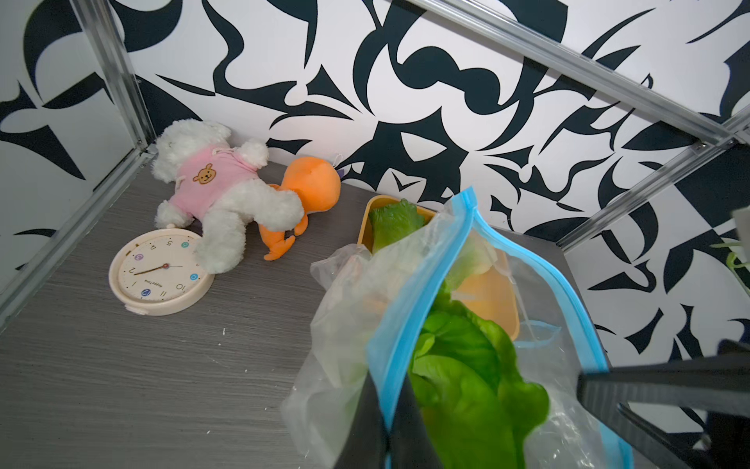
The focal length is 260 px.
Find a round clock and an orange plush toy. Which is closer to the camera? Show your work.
Round clock: at (160, 271), depth ~ 39.0 cm
Orange plush toy: at (312, 186), depth ~ 49.9 cm
Comparison: 39.0 < 49.9
Answer: round clock
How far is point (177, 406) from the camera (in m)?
0.341
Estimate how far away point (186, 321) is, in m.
0.392
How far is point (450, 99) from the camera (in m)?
0.533
